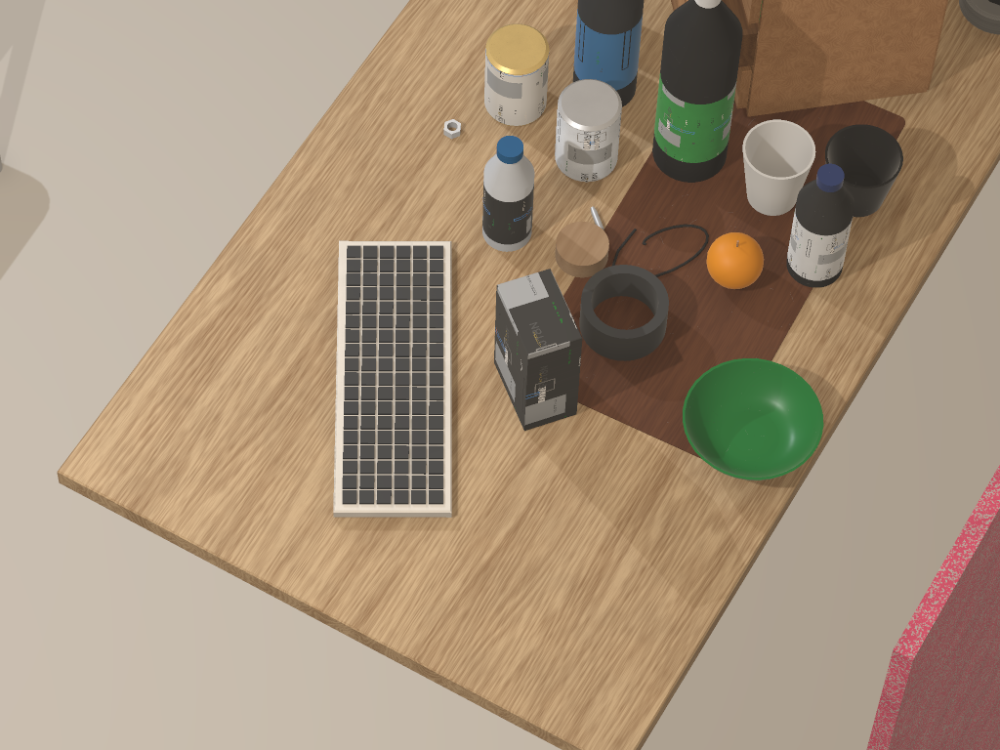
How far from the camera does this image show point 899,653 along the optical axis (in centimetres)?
297.4

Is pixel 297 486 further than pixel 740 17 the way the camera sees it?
No

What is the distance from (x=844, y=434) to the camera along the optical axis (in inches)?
189.09

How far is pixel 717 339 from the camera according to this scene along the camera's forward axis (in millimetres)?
3794

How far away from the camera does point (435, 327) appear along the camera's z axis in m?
3.776

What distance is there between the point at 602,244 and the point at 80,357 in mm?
1257

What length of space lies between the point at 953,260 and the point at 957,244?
0.029 metres

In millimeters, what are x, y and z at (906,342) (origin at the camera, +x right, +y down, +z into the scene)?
(597, -48, 4886)

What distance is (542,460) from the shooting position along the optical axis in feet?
12.165

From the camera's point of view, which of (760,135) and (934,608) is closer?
(934,608)

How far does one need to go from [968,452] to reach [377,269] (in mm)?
1289

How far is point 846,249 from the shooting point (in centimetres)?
380.4

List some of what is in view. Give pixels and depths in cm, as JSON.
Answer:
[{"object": "keyboard", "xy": [394, 380], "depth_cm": 374.2}]

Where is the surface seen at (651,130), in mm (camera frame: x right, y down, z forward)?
(180, -290, 3945)

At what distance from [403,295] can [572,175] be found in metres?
0.260

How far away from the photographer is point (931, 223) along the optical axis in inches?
152.90

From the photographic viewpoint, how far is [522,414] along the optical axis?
3.705m
